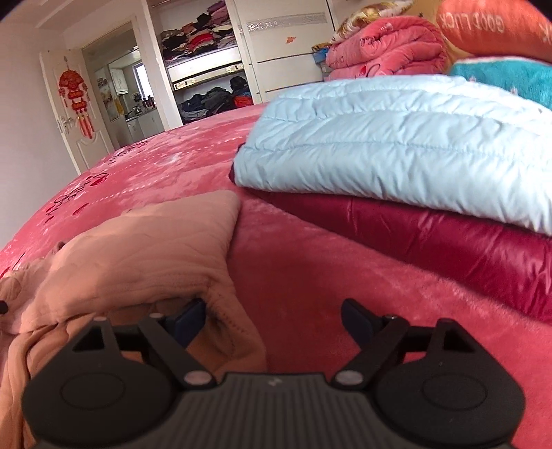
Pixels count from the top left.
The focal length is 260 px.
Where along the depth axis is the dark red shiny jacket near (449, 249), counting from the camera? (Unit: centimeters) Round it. Around 14cm.
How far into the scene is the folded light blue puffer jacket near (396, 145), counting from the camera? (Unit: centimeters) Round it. Around 14cm.
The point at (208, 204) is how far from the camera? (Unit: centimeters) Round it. Around 23cm.
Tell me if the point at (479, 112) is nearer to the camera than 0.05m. No.
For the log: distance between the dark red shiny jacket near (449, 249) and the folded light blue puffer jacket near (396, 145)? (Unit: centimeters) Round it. Around 7cm.
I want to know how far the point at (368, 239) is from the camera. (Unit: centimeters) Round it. Around 19cm.
